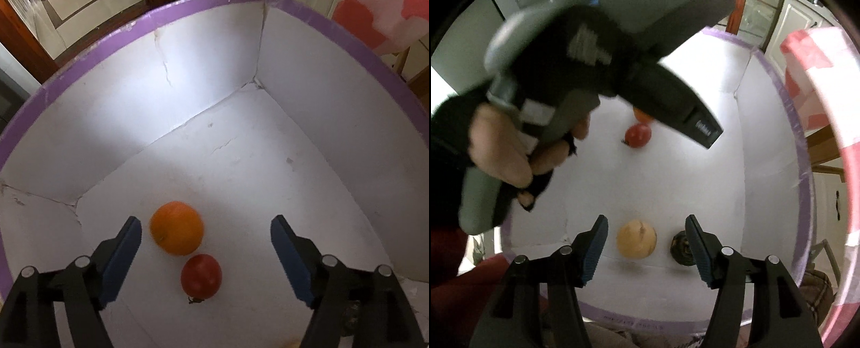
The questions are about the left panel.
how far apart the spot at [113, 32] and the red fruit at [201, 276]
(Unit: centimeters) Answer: 17 cm
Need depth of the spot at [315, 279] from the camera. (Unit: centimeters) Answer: 7 cm
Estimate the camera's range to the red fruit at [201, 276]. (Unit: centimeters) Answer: 14 cm
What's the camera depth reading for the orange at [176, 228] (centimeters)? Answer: 14 cm
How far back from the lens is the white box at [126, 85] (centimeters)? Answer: 13 cm
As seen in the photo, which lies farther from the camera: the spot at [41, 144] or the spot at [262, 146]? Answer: the spot at [262, 146]
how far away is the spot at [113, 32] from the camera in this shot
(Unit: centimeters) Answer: 9 cm
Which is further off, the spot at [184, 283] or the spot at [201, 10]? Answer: the spot at [184, 283]
